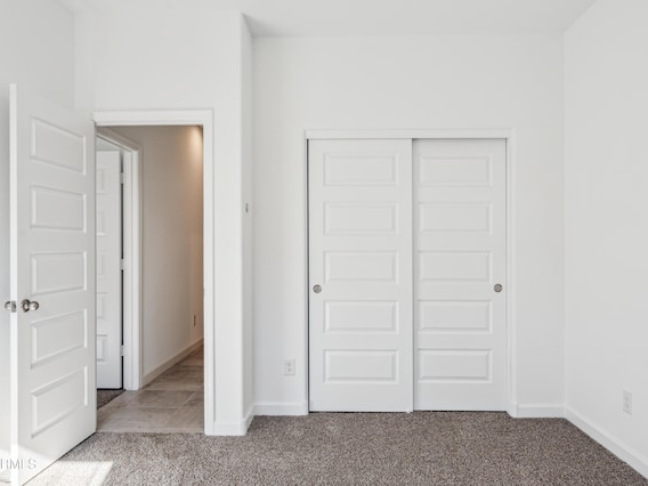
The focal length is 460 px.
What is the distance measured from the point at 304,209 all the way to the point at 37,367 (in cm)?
186

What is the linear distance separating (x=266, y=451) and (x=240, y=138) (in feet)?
6.29

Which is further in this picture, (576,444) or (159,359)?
(159,359)

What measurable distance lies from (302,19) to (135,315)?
2731mm

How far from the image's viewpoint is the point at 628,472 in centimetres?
245

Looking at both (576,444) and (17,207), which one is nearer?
(17,207)

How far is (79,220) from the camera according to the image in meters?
2.74

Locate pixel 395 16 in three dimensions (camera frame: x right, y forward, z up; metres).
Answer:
(0.47, 3.00, 1.48)

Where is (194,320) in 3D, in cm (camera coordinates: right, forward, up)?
(-153, 541, -91)

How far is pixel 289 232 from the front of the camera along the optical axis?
3.29 m

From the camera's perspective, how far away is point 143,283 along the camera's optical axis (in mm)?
4031

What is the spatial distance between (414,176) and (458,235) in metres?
0.54

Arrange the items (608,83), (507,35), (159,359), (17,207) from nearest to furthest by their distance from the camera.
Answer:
(17,207) < (608,83) < (507,35) < (159,359)

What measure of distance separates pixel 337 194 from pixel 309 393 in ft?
4.80

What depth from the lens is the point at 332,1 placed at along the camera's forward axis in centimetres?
281

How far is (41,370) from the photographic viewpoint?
2403 millimetres

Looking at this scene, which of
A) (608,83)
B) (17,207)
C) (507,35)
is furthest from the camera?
(507,35)

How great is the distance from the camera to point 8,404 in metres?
2.38

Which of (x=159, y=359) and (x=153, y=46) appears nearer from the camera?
(x=153, y=46)

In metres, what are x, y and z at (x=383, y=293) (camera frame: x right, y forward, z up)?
(0.44, 3.33, -0.37)

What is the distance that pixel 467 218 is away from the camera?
3.33 meters

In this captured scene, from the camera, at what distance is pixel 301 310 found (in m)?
3.29

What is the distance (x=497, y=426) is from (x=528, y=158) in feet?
6.08
